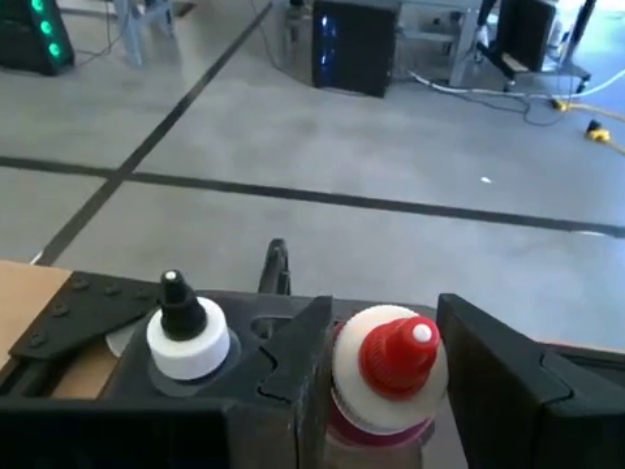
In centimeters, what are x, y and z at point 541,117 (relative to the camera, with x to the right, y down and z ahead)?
(136.8, -69.7, 244.7)

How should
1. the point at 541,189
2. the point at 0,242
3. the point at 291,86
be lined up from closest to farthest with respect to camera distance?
the point at 0,242 → the point at 541,189 → the point at 291,86

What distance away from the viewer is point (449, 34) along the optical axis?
272.2 centimetres

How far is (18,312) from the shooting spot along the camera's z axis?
27.7 cm

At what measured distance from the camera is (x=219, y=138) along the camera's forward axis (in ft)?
7.081

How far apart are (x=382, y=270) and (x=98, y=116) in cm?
177.7

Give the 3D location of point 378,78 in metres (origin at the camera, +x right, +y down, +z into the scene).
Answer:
(0.394, -0.925, 2.498)

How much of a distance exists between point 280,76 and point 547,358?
2916mm

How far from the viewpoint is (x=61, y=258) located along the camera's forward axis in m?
1.517

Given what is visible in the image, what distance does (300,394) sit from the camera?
0.206 feet

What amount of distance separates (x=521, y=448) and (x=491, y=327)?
0.025m

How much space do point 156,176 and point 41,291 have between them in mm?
1710

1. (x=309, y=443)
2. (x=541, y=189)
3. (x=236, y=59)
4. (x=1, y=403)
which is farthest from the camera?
(x=236, y=59)

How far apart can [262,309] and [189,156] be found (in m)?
1.948

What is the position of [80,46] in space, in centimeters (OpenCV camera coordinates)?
(-163.0, -132.3, 304.3)

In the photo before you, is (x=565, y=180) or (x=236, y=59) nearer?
(x=565, y=180)

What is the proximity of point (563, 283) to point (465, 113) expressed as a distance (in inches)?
52.11

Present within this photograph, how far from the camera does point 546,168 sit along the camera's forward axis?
6.661ft

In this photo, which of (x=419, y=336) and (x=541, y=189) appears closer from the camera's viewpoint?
(x=419, y=336)

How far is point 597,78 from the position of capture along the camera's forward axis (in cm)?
287.9

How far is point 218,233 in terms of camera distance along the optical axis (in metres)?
1.623

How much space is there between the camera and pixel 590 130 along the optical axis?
7.564ft

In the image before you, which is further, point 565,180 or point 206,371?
point 565,180
